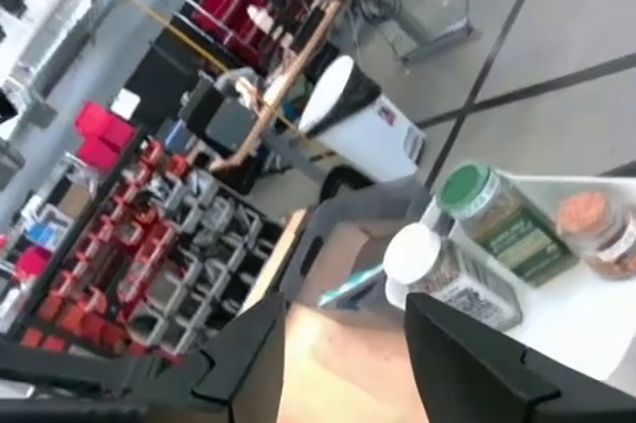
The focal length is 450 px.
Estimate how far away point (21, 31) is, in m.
3.584
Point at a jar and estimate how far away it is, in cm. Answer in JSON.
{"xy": [497, 216], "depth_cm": 30.4}
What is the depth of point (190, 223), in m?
2.194
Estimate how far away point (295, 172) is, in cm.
386.6
